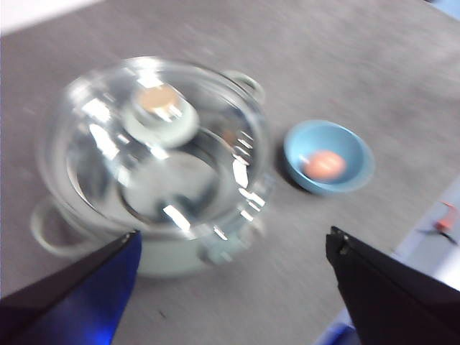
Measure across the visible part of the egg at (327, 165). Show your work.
Actual span ≈ 6.2 cm
Endpoints: (303, 165), (346, 165)
Span in pixels = 346 − 303 = 43 px
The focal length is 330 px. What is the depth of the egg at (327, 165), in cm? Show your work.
Depth = focal length × actual span ÷ span in pixels = 330 × 6.2 ÷ 43 = 47.6 cm
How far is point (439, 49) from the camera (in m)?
0.699
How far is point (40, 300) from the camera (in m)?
0.080
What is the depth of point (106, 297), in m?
0.102
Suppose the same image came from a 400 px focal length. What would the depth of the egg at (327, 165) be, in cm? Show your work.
Depth = focal length × actual span ÷ span in pixels = 400 × 6.2 ÷ 43 = 57.7 cm
